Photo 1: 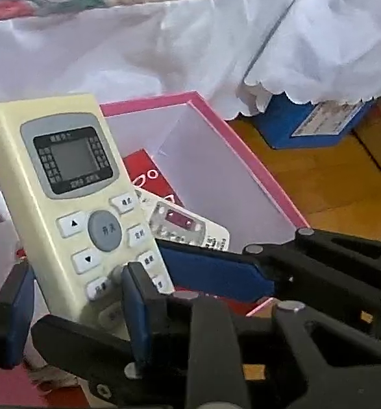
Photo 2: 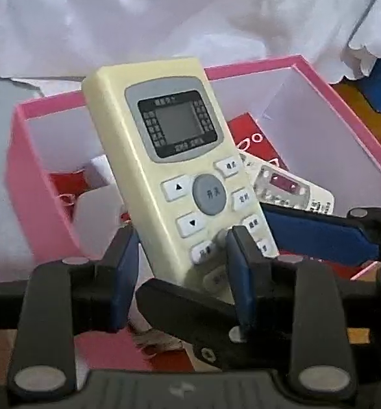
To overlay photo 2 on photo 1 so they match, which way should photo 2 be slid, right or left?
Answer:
Left.
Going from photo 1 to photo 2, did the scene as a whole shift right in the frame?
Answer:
Yes.
